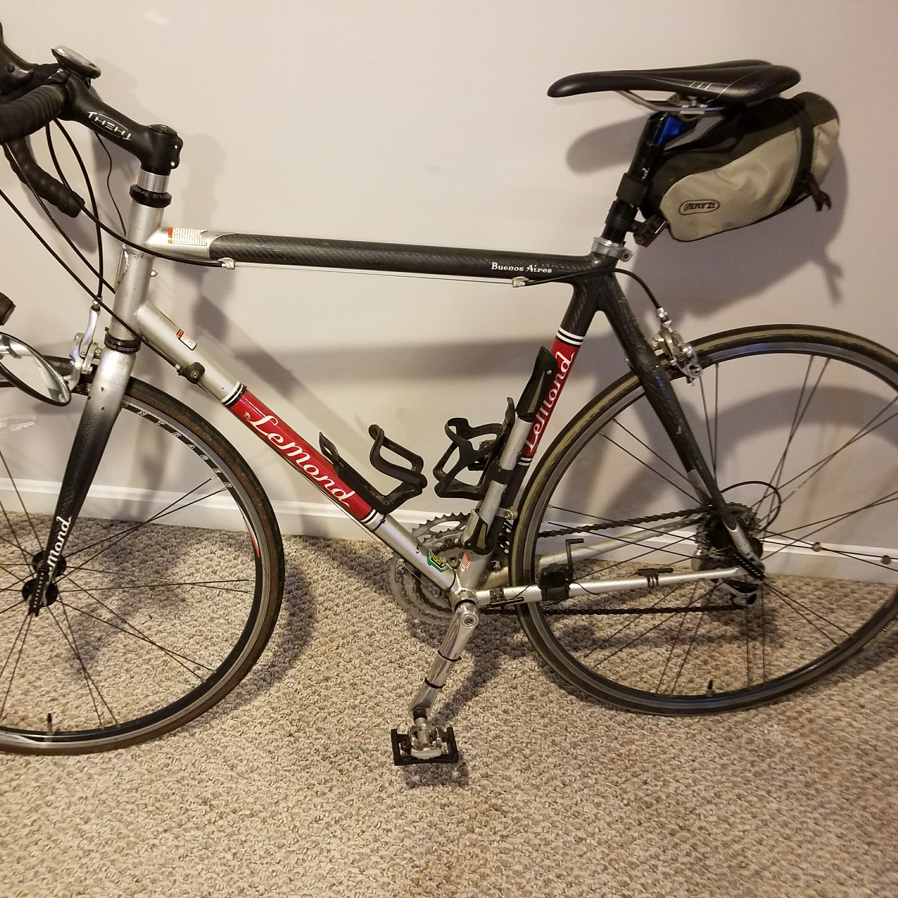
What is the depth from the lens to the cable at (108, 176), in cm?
102.7
